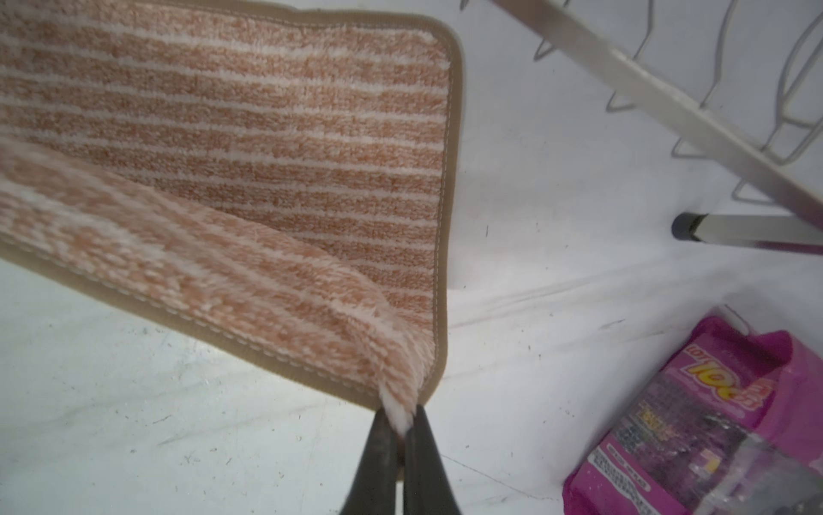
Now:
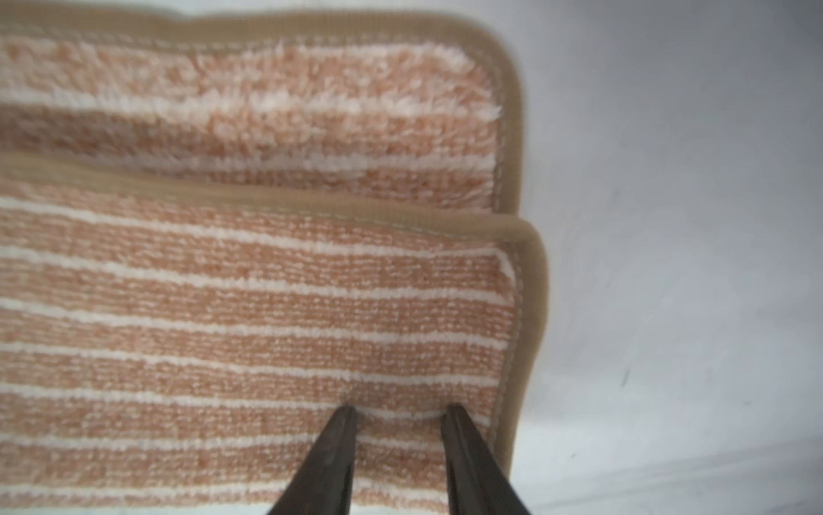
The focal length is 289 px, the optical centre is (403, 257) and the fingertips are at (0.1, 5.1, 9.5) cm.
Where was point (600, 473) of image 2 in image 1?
[485, 300]
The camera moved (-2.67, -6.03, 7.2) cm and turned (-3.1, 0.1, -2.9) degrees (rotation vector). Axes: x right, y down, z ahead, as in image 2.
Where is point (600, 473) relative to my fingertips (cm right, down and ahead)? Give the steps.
Match in image 1: (485, 300)
Lens distortion: small
Corrected for the turn = (485, 300) rotated by (3.1, -0.1, 2.9) degrees = (482, 288)
Disparity in y = 288 - 473 = -185 px
Pixels from centre = 288 - 257 = 31 px
Depth = (focal length × move down - pixels from centre × move ahead) / disparity = (289 × (-6.03) - 31 × 7.2) / (-185) = (-1742.67 - 223.2) / (-185) = -1965.87 / (-185) = 10.6 cm
Right of the camera ≈ 7.3 cm
Down from the camera ≈ 7.4 cm
Offset = (right, down, depth) - fingertips = (7.3, 7.4, 10.6) - (0.1, 5.1, 9.5) = (7.2, 2.3, 1.1) cm
Between the fingers? no
